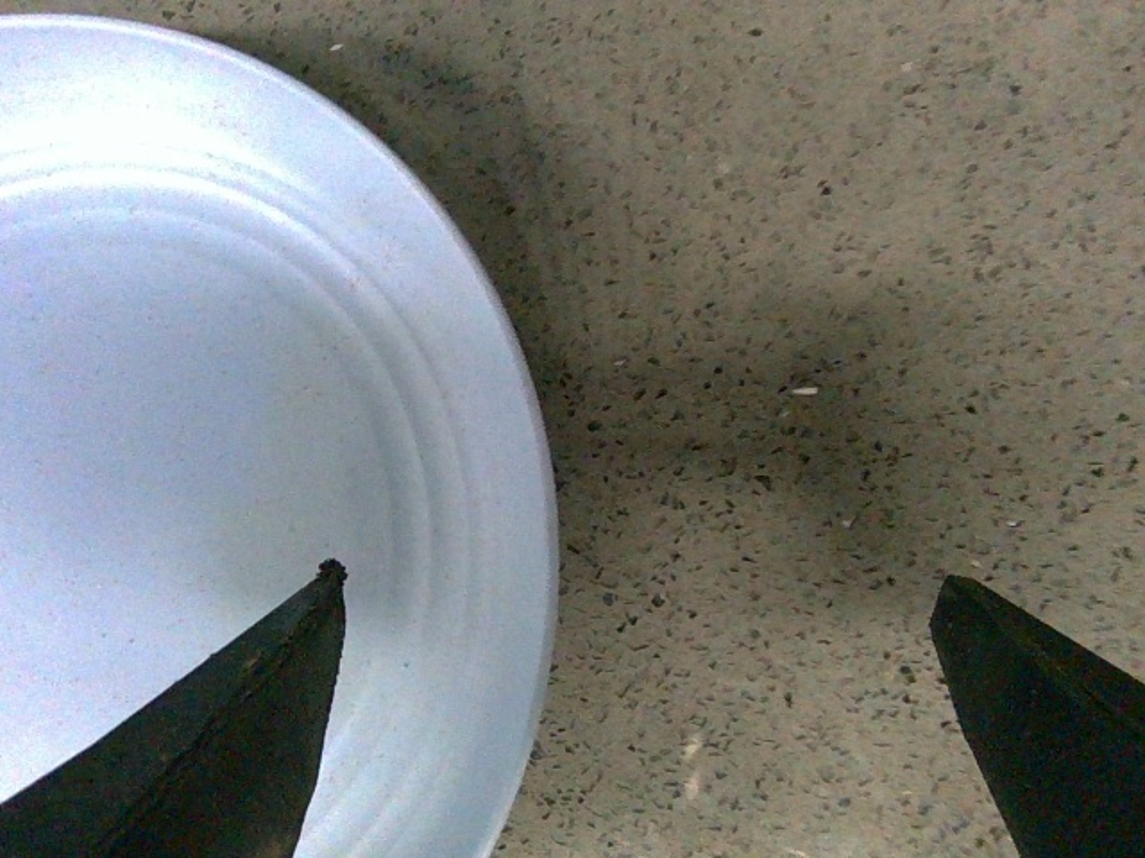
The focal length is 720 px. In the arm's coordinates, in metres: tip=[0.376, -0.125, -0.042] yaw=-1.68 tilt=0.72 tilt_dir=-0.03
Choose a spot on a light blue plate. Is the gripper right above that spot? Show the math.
Light blue plate: at (215, 410)
Spot straight below the gripper: (624, 589)
Gap right in the image ≈ -0.089 m
Gap up in the image ≈ 0.037 m
Image right, in the arm's axes = (cos(yaw), sin(yaw)) = (cos(-1.68), sin(-1.68)) = (-0.109, -0.994)
Image up, in the arm's axes = (-sin(yaw), cos(yaw)) = (0.994, -0.109)
Move = gap right · image right + gap up · image up = -0.089 · (-0.109, -0.994) + 0.037 · (0.994, -0.109) = (0.046, 0.084) m
New position = tip + move = (0.376, -0.125) + (0.046, 0.084) = (0.422, -0.041) m
Distance to move = √(0.046² + 0.084²) = 0.096 m
Lined up (within 0.02 m)? 0.096 ≥ 0.02, so no
